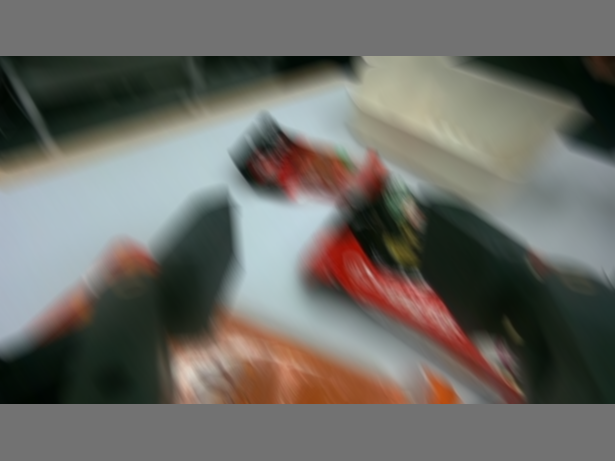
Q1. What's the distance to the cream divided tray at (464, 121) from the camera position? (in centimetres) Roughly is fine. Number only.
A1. 43

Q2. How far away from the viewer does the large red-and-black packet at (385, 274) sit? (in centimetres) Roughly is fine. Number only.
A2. 24

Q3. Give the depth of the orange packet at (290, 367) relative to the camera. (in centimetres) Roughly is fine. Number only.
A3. 19

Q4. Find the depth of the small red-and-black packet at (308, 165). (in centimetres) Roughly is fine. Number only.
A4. 33

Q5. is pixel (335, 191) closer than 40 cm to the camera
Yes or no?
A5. yes

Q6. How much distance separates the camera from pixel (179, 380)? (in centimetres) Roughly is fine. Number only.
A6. 17

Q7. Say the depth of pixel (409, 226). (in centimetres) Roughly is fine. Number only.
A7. 29

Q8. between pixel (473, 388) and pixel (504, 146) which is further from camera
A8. pixel (504, 146)

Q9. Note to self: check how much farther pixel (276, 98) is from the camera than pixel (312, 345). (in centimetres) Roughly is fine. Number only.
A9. 30

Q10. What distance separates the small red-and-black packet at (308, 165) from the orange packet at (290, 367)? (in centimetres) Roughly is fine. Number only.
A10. 21

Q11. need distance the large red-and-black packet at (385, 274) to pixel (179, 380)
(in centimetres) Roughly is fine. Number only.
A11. 16

